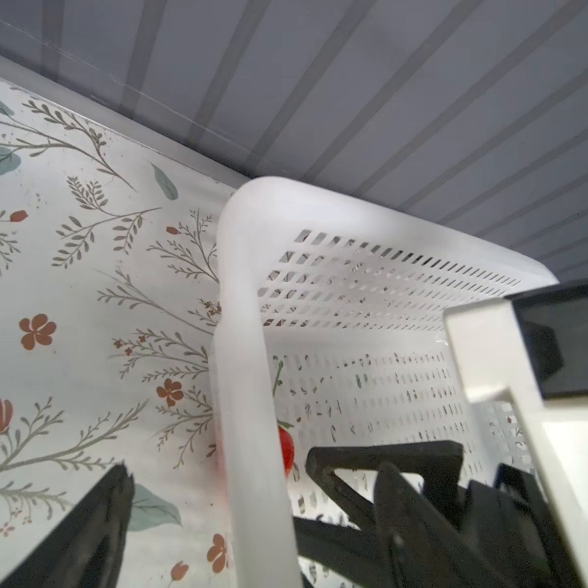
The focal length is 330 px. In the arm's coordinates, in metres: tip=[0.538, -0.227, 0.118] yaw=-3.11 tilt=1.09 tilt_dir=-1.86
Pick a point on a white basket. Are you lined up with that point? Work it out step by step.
White basket: pixel (247, 314)
Spot straight below the gripper: (153, 488)
Gap right in the picture ≈ -0.008 m (measured parallel to the ground, though from here the point appears right of the landing spot)
Gap up in the picture ≈ 0.042 m
Picture right, in the arm's axes = (cos(yaw), sin(yaw)) = (cos(-3.11), sin(-3.11)) = (-1.000, -0.032)
Picture up, in the arm's axes = (-sin(yaw), cos(yaw)) = (0.032, -1.000)
Move = gap right * picture right + gap up * picture up = -0.008 * (-1.000, -0.032) + 0.042 * (0.032, -1.000) = (0.009, -0.042) m
Target = tip + move = (0.538, -0.227) + (0.009, -0.042) = (0.547, -0.269) m
Distance to move = sqrt(0.009^2 + (-0.042)^2) = 0.043 m
Lined up (within 0.02 m)? 0.043 >= 0.02, so no
